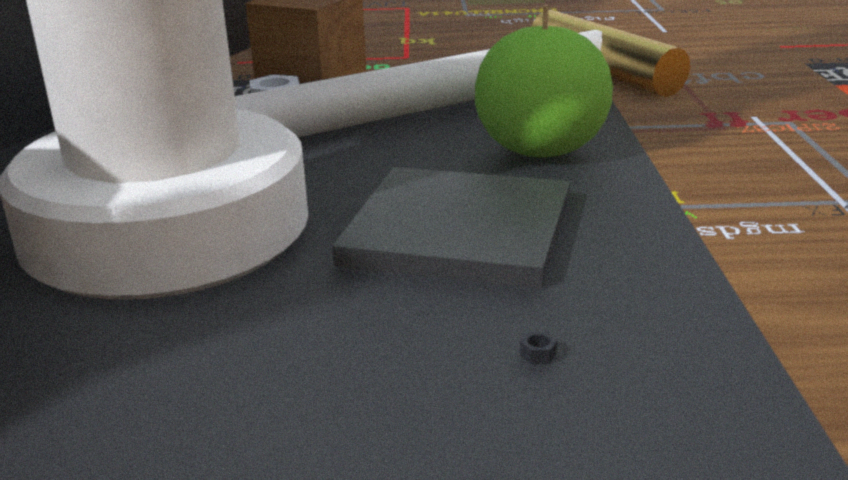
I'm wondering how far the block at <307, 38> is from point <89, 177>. approx. 208 mm
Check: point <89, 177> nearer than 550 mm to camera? yes
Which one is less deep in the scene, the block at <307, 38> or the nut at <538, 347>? the nut
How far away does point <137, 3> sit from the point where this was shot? approx. 280 mm
